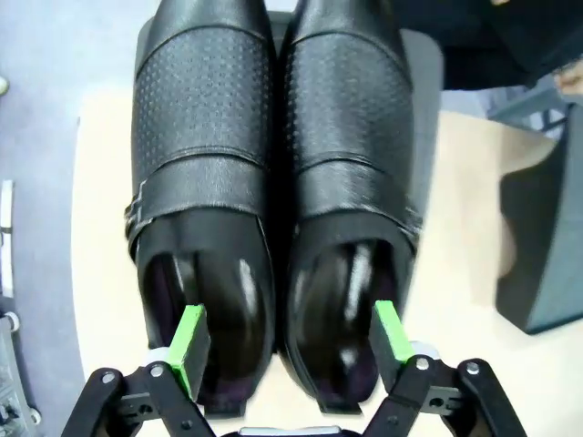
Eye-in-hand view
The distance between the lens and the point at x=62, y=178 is 114 cm.
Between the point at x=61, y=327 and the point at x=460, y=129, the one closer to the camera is the point at x=460, y=129.
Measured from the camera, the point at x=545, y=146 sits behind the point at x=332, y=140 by 21 cm.
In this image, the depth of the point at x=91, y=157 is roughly 29 cm.
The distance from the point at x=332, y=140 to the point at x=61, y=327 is 149 cm.
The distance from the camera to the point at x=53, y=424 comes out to 111 cm.
